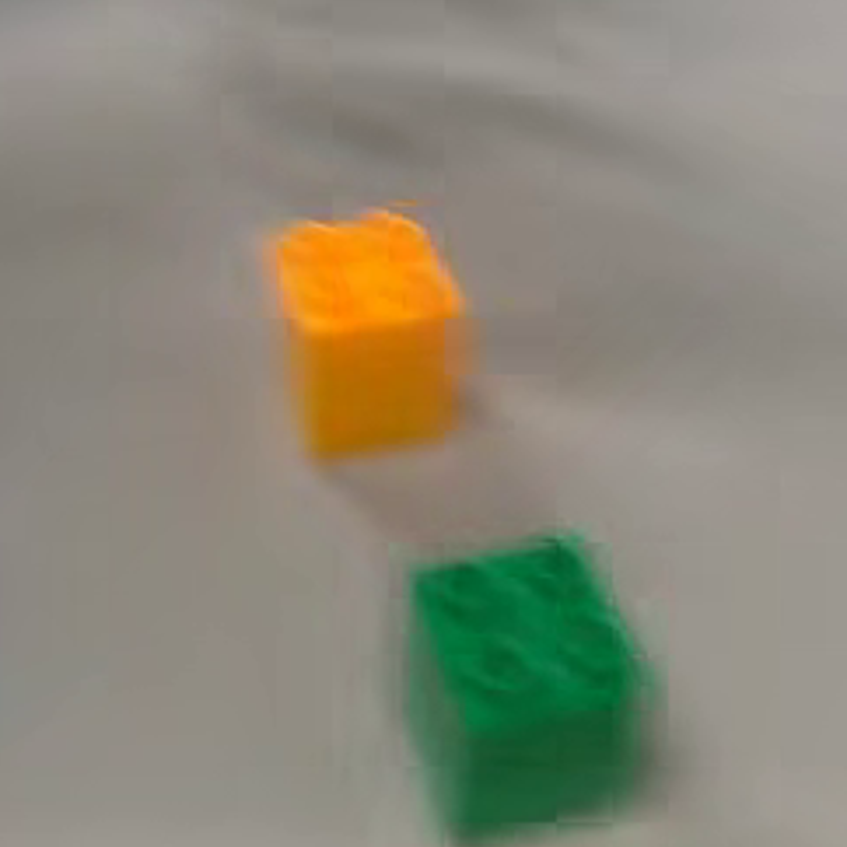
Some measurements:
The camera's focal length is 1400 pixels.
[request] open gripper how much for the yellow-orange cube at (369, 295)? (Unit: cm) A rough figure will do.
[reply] Something like 3 centimetres.
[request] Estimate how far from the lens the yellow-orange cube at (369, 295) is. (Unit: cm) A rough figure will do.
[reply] Estimated at 27 centimetres.
